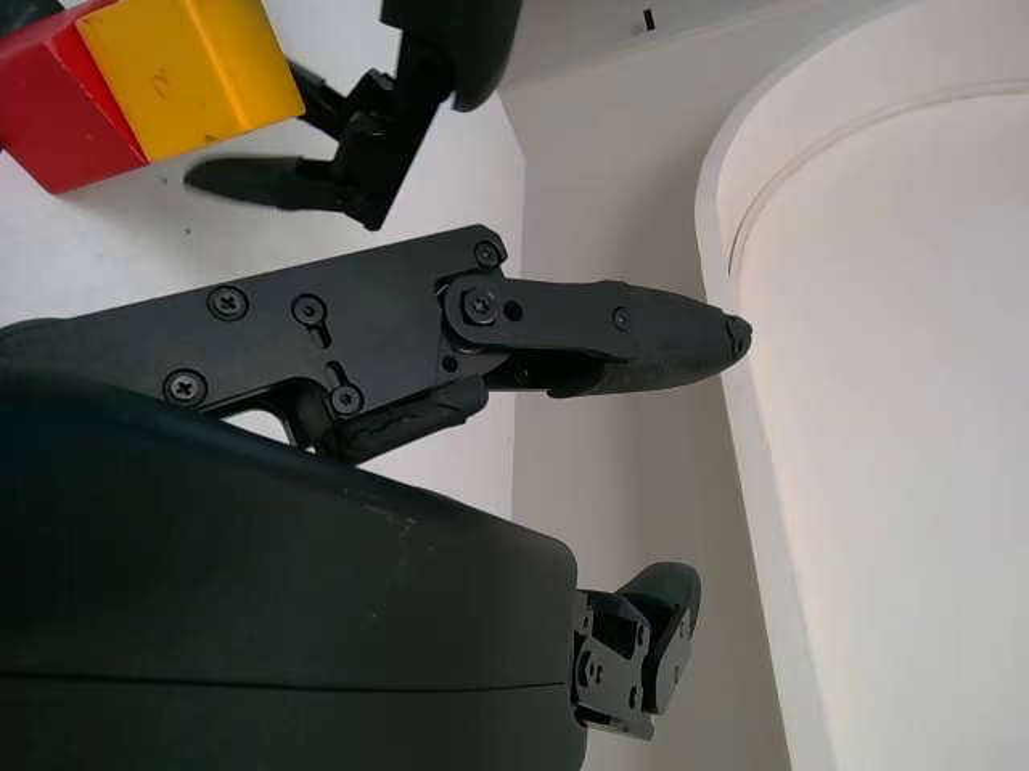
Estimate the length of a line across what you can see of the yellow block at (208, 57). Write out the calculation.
Actual size ≈ 6.1 cm
Edge pixels: (114, 94), (272, 33)
Size in the image = √((272 - 114)² + (94 - 33)²) = 169 px
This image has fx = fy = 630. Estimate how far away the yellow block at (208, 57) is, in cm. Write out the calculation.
Depth = focal length · actual size / size in the image = 630 · 6.1 / 169 = 22.7 cm
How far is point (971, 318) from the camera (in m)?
0.600
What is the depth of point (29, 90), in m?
0.226
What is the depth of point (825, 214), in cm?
72.8
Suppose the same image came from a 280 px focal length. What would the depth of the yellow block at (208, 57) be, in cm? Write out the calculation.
Depth = focal length · actual size / size in the image = 280 · 6.1 / 169 = 10.1 cm
